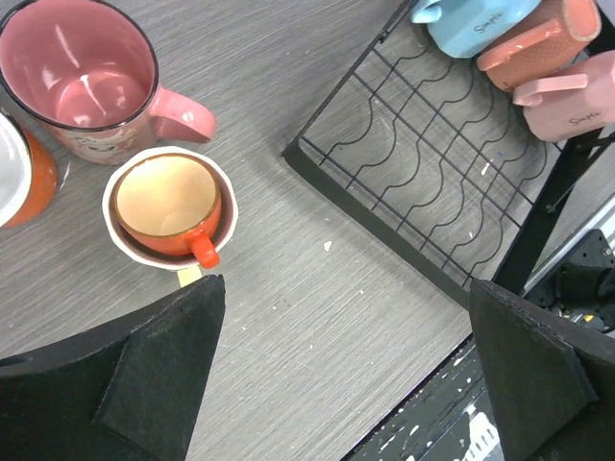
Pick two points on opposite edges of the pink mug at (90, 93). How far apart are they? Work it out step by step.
Real size ≈ 8.4 cm
Opposite edges: (52, 132), (146, 38)
Size in pixels = √((146 - 52)² + (132 - 38)²) = 133 px
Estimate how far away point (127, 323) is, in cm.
9.6
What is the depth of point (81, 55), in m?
0.313
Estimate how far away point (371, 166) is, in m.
0.435
